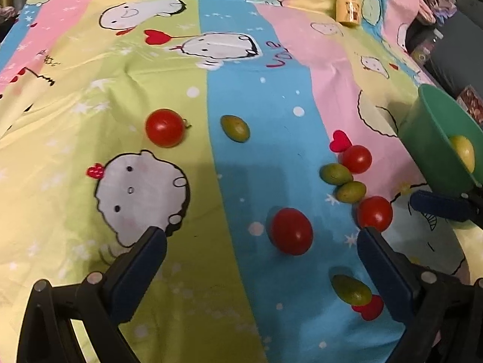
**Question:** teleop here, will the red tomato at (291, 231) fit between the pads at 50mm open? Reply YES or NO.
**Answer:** YES

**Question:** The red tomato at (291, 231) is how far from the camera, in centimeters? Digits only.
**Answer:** 14.3

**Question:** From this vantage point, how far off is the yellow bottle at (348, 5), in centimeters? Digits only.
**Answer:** 45.9

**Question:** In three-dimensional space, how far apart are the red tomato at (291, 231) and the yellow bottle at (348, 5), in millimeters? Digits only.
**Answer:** 581

